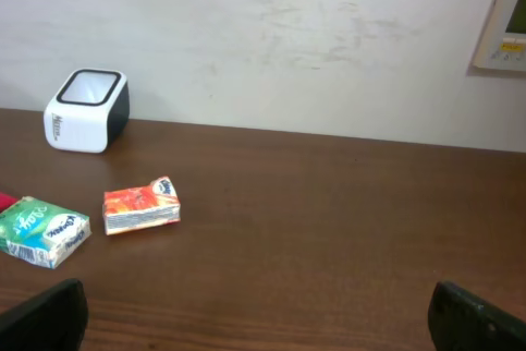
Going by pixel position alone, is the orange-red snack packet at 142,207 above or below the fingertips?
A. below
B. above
B.
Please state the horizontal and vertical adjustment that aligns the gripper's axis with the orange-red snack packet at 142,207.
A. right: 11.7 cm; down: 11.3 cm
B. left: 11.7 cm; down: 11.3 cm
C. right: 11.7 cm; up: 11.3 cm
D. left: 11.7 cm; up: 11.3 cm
B.
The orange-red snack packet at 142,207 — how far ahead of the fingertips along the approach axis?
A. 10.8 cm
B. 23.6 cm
B.
